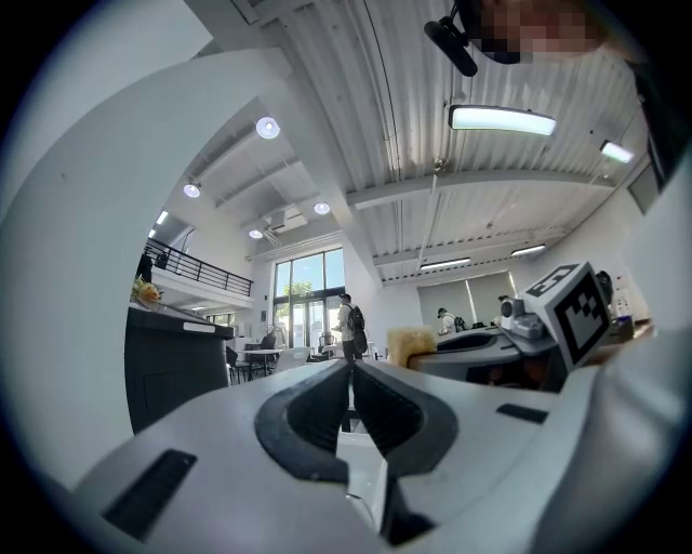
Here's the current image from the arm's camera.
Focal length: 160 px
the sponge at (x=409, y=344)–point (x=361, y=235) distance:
2.31 m.
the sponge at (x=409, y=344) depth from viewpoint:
0.15 m.
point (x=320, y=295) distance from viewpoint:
5.60 m.
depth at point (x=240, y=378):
2.85 m.
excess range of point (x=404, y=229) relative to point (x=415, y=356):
2.54 m.
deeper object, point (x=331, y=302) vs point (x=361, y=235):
Point (x=331, y=302).
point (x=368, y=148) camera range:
1.35 m.
